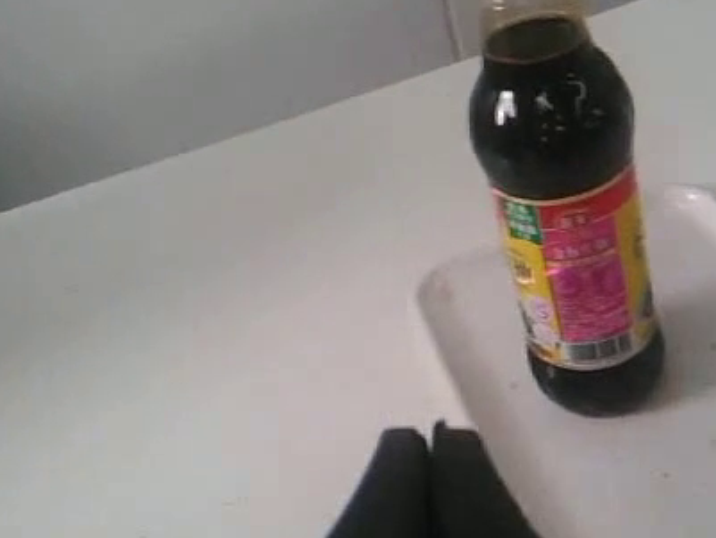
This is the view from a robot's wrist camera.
| camera depth of the point at 704,313 (cm) | 44.6 |
| closer to viewer the point at 697,431 vs the point at 56,306 | point at 697,431 |
| d(the point at 704,313, the point at 543,478) (cm) | 13.1 |
| distance camera to the point at 543,478 (cm) | 39.2 |
| the point at 700,156 z-depth (cm) | 56.0 |
